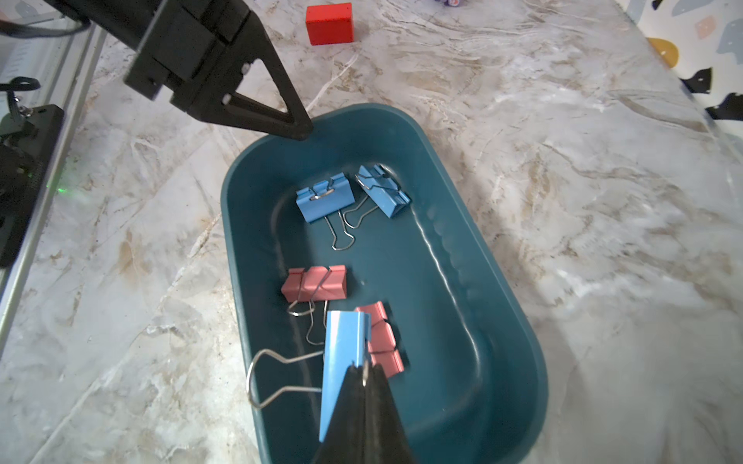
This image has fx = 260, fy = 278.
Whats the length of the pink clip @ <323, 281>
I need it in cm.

5.4 centimeters

